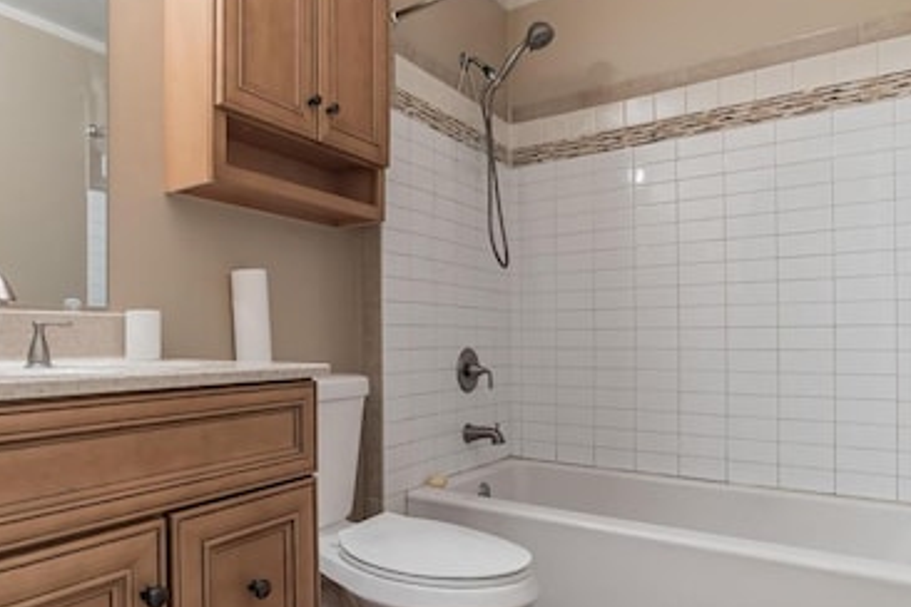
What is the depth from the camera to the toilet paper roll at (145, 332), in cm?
143.7
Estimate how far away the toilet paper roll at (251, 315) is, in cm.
169.0
